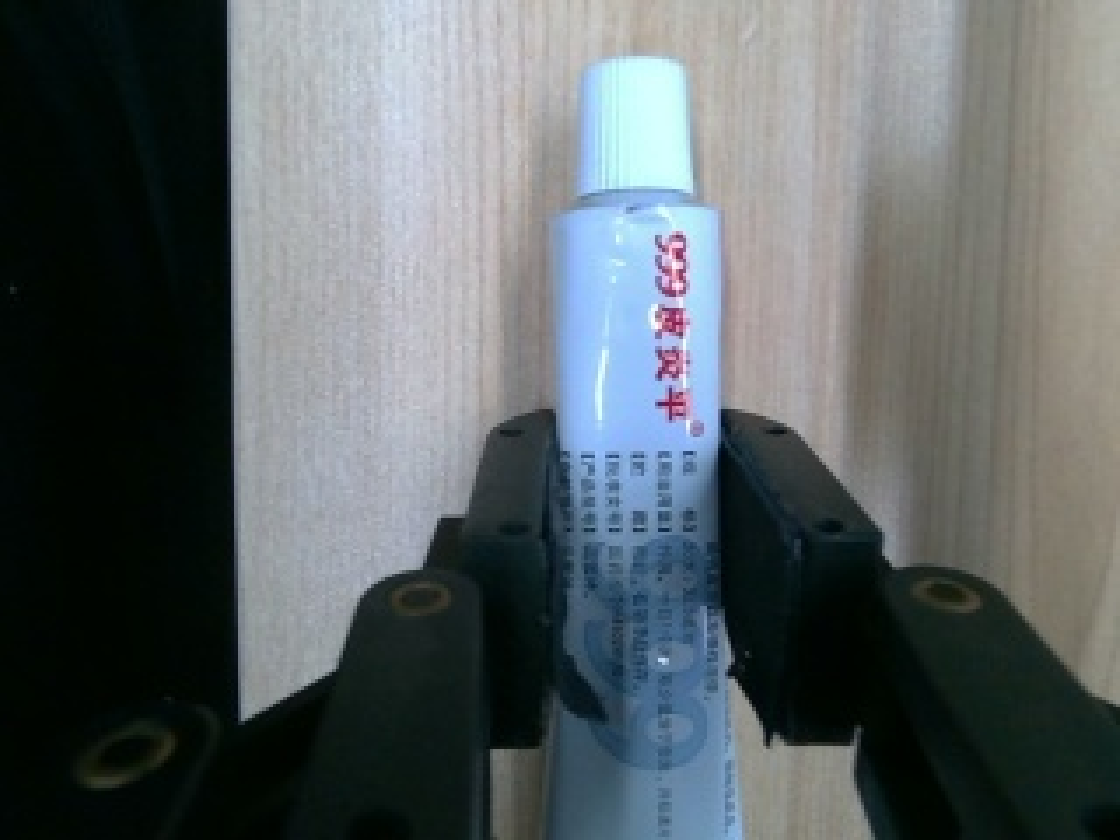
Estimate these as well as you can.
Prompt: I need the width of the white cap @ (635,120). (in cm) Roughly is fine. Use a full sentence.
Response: The width of the white cap @ (635,120) is 1 cm.

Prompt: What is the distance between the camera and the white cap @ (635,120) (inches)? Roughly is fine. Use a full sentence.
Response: Relative to the camera, the white cap @ (635,120) sits at a depth of 3 in.

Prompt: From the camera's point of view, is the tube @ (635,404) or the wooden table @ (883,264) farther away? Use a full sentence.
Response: Seen from the camera, of the wooden table @ (883,264) and the tube @ (635,404) the further one is the wooden table.

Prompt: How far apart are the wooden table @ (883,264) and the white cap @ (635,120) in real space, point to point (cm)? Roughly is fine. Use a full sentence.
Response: A straight line from the wooden table @ (883,264) to the white cap @ (635,120) would be 5 cm long.

